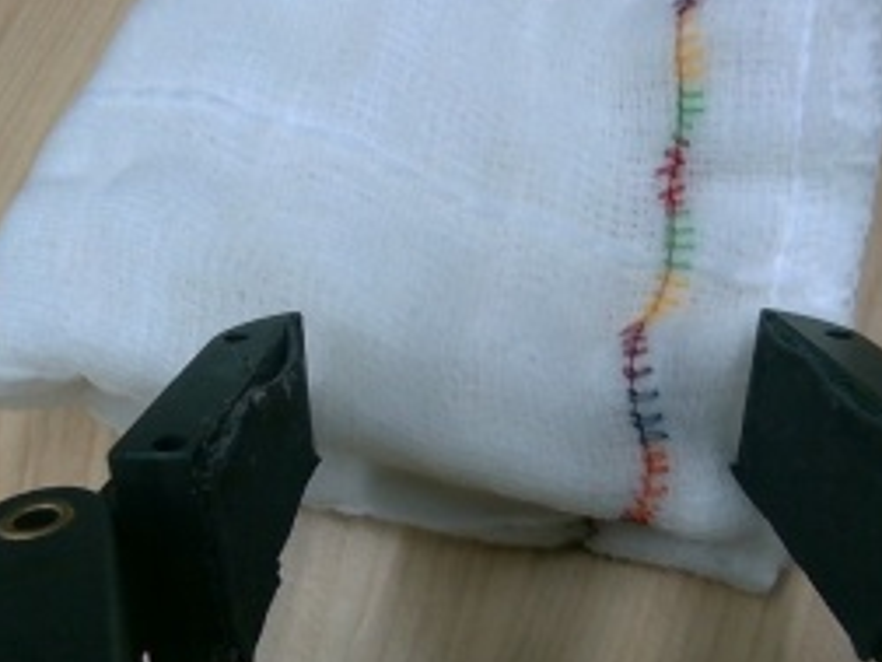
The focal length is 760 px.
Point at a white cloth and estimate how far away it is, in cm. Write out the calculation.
Position in the image: (512, 166)
Opposite edges: (64, 118), (852, 281)
Size in the image = sqrt((852 - 64)^2 + (281 - 118)^2) = 805 px
Real size: about 12.2 cm
Distance = focal length * real size / size in the image = 760 * 12.2 / 805 = 11.5 cm
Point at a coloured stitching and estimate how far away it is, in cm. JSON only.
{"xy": [673, 278], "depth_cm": 10.5}
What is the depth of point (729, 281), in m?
0.104
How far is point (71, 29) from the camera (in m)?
0.183
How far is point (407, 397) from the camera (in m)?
0.104
